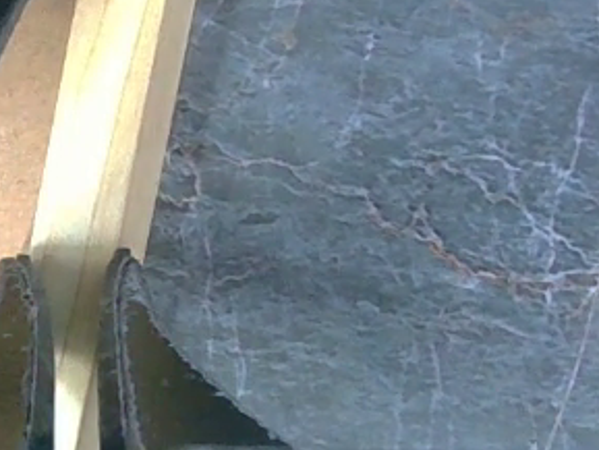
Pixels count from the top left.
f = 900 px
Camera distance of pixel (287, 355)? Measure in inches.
Roughly 6 inches.
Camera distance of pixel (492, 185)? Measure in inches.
Roughly 6 inches.
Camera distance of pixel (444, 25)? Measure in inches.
Roughly 6 inches.
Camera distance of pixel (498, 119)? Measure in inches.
Roughly 6 inches.
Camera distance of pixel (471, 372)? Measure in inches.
Roughly 6 inches.
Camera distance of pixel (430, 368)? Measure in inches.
Roughly 6 inches.
